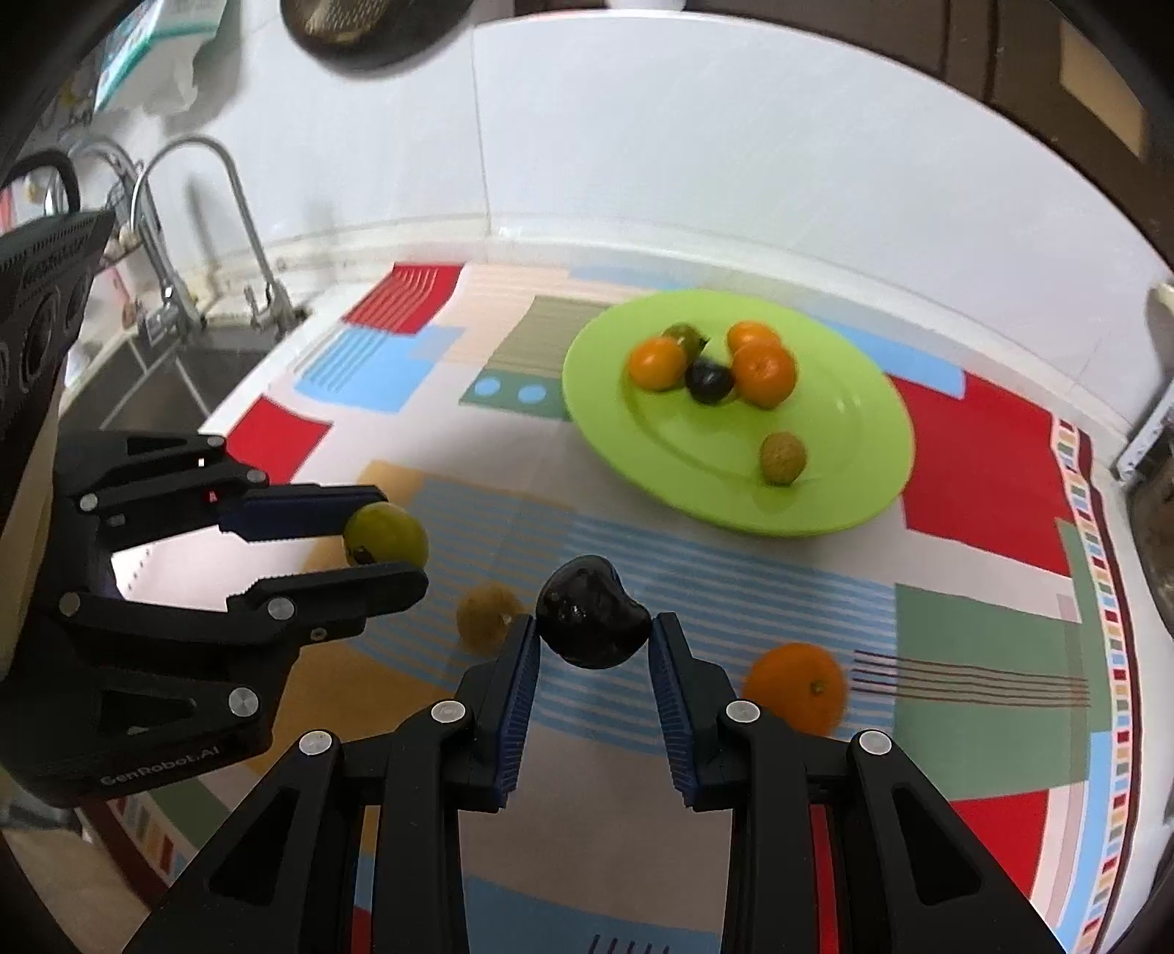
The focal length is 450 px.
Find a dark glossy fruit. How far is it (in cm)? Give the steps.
Pixel: (591, 621)
Opposite edges: (554, 572), (623, 662)
Span in the image = √((623 - 554)² + (662 - 572)²) = 113 px
True span ≈ 3.0 cm
Distance = focal length · true span / span in the image = 450 · 3.0 / 113 = 11.9 cm
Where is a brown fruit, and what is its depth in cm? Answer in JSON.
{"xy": [485, 615], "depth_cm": 16.2}
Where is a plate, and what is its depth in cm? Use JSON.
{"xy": [866, 507], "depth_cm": 19.5}
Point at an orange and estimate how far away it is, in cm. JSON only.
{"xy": [797, 687], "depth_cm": 13.5}
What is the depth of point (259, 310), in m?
0.332
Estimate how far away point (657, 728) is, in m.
0.157
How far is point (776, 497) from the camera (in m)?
0.208
